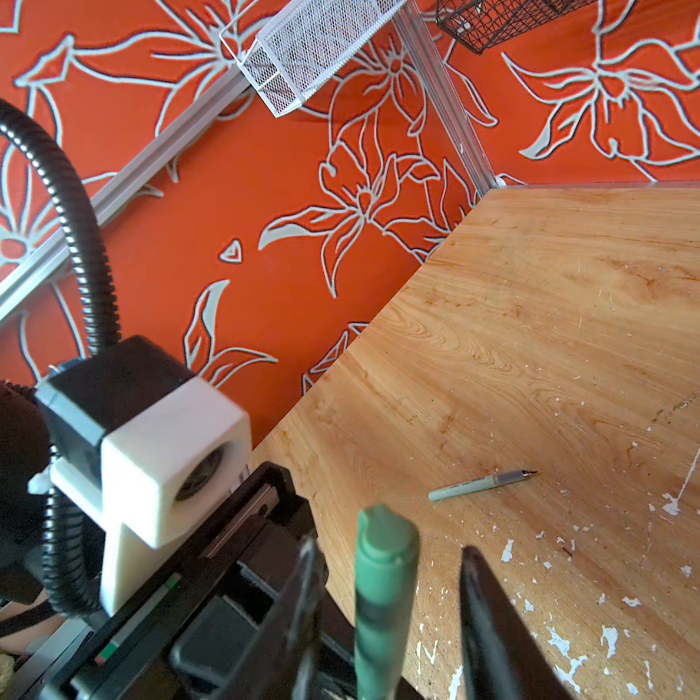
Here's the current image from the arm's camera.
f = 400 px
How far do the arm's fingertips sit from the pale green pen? 34.9 cm
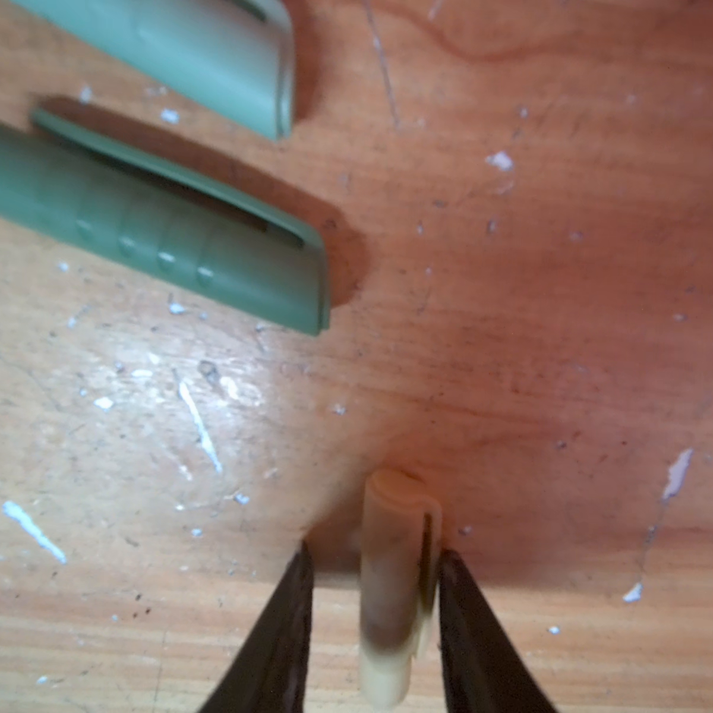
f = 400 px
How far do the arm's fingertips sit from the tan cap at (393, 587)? 0.9 cm
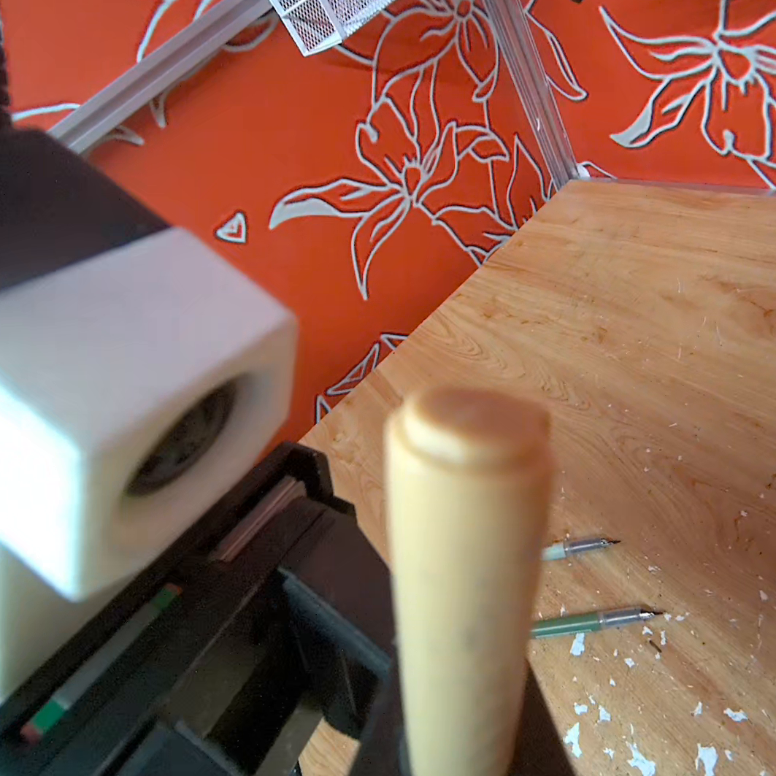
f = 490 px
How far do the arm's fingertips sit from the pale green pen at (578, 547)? 32.8 cm
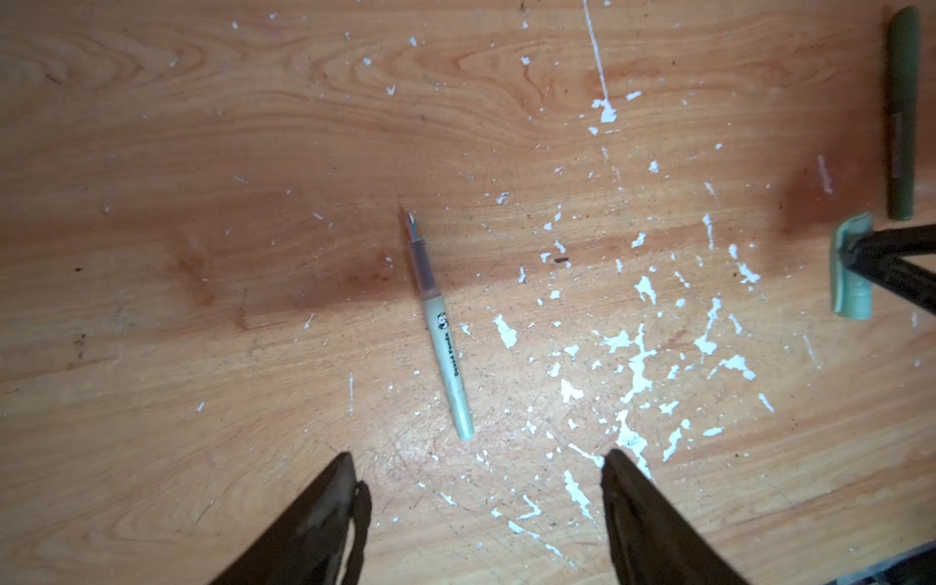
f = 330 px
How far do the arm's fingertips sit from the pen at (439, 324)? 9.9 cm
